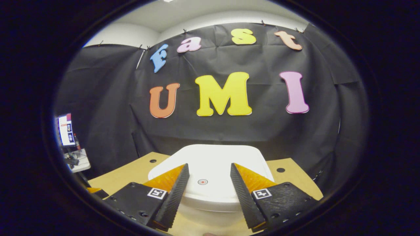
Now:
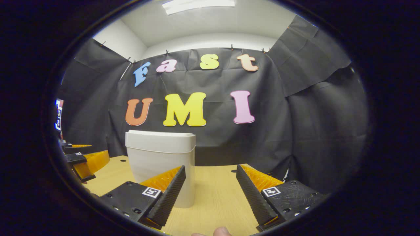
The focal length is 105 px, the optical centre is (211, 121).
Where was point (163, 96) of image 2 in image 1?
[192, 79]
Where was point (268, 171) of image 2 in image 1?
[308, 168]
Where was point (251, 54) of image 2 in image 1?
[288, 32]
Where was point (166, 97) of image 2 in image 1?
[196, 81]
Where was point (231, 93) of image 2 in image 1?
[280, 74]
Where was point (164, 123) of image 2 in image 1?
[198, 113]
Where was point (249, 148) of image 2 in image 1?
[298, 143]
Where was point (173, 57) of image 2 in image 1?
[195, 35]
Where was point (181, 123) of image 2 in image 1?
[220, 112]
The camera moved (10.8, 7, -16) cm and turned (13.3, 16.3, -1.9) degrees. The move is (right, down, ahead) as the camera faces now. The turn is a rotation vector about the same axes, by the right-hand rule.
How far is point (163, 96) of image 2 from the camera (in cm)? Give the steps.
In image 1: (192, 79)
Lens distortion: too large to triangulate
Depth by eye ≈ 82.6 cm
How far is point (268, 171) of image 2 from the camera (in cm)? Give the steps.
In image 1: (308, 168)
Lens distortion: too large to triangulate
Depth by eye ≈ 69.5 cm
